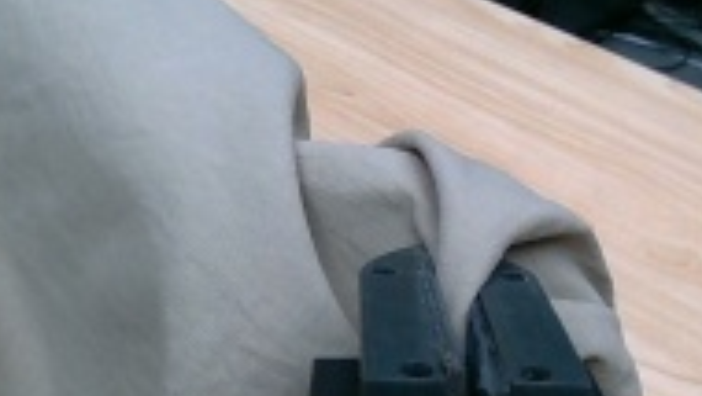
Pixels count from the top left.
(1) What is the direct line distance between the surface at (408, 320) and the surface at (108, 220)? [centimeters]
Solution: It comes to 4.3cm.
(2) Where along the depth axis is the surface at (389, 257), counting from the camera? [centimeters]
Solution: Depth: 9.9cm.
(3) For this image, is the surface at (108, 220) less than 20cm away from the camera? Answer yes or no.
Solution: yes
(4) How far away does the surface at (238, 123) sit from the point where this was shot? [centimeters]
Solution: About 11.1cm.
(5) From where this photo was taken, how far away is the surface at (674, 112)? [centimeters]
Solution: Around 49.7cm.
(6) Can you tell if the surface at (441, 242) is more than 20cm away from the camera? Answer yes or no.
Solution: no
